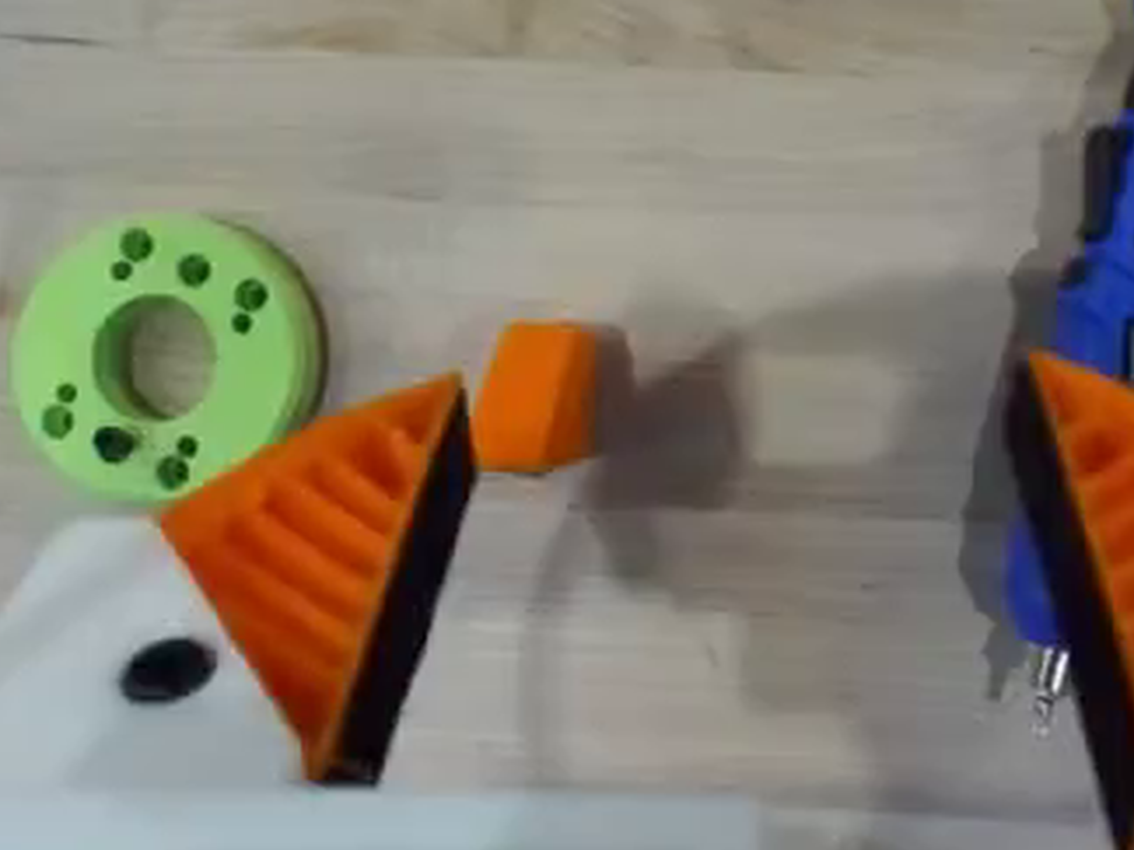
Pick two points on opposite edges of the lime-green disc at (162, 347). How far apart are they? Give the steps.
Real span ≈ 9.2 cm
Edges: (25, 427), (295, 272)
Span in the image = √((295 - 25)² + (427 - 272)²) = 311 px
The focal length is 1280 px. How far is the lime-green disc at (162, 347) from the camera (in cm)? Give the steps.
Depth = focal length × real span / span in the image = 1280 × 9.2 / 311 = 37.9 cm
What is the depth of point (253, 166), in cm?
40.6
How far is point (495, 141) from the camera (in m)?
0.40
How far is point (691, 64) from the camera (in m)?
0.40
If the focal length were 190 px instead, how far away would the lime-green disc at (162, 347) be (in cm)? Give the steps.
Depth = focal length × real span / span in the image = 190 × 9.2 / 311 = 5.6 cm
